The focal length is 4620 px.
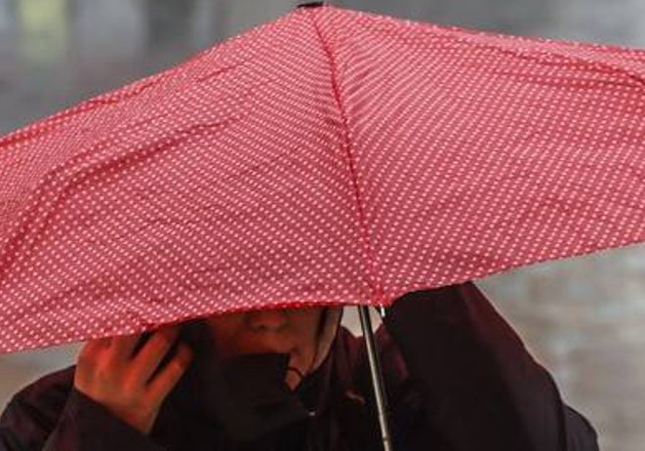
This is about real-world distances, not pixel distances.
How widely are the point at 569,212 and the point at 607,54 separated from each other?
35.8 inches

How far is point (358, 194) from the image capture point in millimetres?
4848

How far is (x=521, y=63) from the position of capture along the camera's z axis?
5566 mm

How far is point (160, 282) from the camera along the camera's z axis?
15.7 ft

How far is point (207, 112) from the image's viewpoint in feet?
17.4

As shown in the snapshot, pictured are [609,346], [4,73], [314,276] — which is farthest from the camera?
[4,73]

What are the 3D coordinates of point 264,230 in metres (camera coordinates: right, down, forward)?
(-0.06, 0.01, 4.81)

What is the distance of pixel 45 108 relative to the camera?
2254cm

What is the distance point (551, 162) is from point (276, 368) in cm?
42

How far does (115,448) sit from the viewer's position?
508 cm

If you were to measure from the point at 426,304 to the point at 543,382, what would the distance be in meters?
0.23

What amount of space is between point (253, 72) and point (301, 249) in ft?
2.32

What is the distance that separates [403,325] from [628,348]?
10255 millimetres

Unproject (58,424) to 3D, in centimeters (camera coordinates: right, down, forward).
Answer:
(-30, 23, 530)

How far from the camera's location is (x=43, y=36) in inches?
1037

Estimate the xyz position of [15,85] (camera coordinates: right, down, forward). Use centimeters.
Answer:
(-158, -72, 2374)

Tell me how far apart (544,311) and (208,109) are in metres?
11.1

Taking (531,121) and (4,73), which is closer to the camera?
(531,121)

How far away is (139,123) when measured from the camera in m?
5.36

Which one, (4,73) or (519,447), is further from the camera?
(4,73)

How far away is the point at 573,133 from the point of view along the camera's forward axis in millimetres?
5230

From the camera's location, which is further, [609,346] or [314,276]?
[609,346]

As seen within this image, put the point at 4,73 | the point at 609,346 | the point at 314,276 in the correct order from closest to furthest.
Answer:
1. the point at 314,276
2. the point at 609,346
3. the point at 4,73
